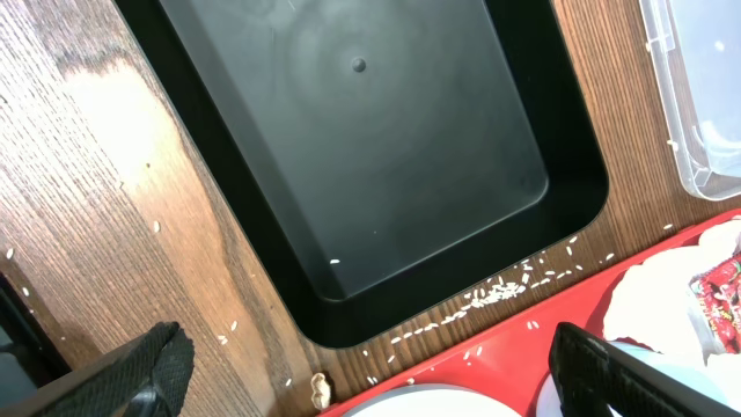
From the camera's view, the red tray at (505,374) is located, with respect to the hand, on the right.
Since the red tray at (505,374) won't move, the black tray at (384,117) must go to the right in the image to meet it.
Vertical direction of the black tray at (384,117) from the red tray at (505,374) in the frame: up
